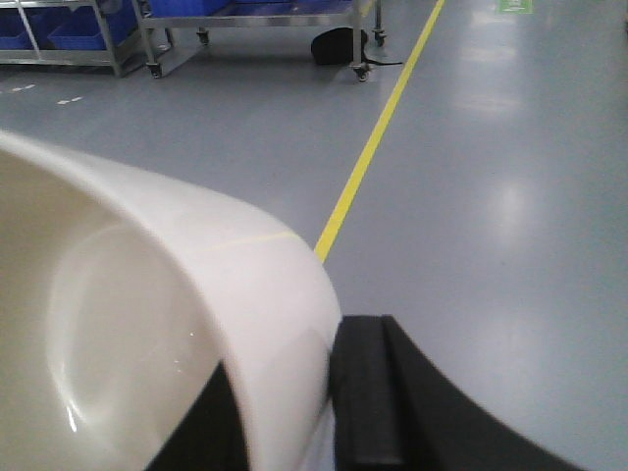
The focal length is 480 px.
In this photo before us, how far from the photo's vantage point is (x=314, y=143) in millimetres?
2285

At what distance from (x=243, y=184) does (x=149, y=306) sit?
74.90 inches

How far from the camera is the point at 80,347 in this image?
16.5 centimetres

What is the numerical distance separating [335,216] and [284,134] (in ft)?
2.469

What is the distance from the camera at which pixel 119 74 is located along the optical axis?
3.333 metres

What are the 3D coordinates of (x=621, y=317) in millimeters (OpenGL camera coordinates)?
(834, -264, -1306)

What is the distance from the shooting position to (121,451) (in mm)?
159

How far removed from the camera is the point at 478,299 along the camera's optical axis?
55.29 inches

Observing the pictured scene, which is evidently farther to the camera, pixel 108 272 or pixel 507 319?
pixel 507 319

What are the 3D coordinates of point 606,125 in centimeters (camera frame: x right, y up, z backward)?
(131.1, 41.6, -215.8)

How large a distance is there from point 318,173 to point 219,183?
425 millimetres

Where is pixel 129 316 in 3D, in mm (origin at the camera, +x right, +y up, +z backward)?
(-61, -33, -164)

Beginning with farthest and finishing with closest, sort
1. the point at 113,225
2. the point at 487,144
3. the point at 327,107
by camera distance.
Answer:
the point at 327,107 > the point at 487,144 > the point at 113,225

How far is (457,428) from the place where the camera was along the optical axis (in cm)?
7.1

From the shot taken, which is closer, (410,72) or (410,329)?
(410,329)

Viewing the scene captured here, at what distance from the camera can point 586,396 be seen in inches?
44.56

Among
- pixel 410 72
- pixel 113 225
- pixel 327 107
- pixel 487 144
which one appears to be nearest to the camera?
pixel 113 225

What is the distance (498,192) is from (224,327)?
6.182ft

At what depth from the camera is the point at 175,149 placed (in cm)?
238.7

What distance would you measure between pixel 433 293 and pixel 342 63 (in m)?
2.095

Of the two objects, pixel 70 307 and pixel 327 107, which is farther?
pixel 327 107

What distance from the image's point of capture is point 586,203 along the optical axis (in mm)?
1720

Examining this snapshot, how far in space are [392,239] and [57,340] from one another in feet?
5.047
